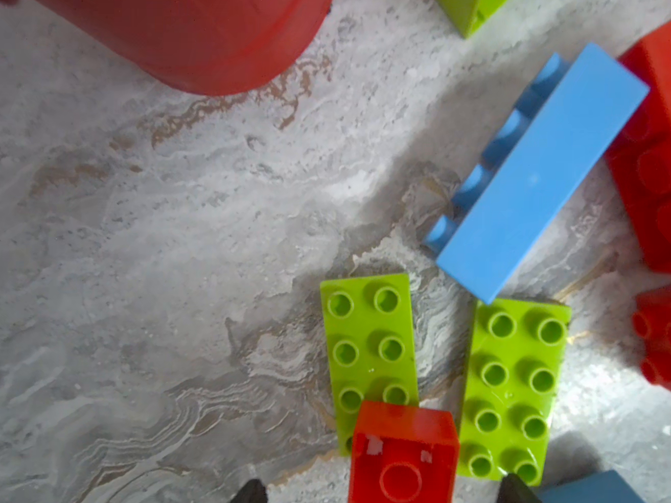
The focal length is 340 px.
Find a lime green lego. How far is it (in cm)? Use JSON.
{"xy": [519, 331], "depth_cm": 11.9}
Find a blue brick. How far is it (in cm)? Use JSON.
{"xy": [574, 108], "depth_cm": 8.7}
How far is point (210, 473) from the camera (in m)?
0.146
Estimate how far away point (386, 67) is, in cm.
11.7
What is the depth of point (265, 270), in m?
0.131
